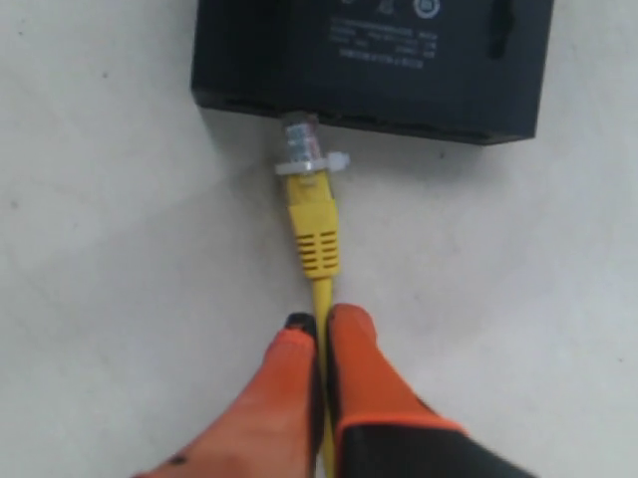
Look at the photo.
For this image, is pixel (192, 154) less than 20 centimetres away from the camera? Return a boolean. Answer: true
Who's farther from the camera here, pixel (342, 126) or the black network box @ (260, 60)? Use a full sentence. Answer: Between pixel (342, 126) and the black network box @ (260, 60), the greater distance from the camera belongs to pixel (342, 126).
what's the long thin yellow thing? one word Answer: Cable
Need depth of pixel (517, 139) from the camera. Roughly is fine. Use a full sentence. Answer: Along the camera's viewing axis, pixel (517, 139) is 12 centimetres out.
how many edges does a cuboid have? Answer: 12 edges
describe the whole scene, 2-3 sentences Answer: A black box with small printed markings lies at the top of the view on a pale, lightly speckled surface. A yellow cable with a clear connector and a ribbed sleeve runs down from the box's lower edge. Orange-red gripper fingers with dark parts are around the cable at the bottom.
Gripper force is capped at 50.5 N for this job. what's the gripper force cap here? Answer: The gripper force is capped at 50.5 N.
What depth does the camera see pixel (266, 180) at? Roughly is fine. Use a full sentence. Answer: Measured from the camera, pixel (266, 180) is 13 centimetres away.
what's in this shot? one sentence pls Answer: An orange-red gripper is closed around a yellow cable whose connector end is at the edge of a black box on a pale surface.
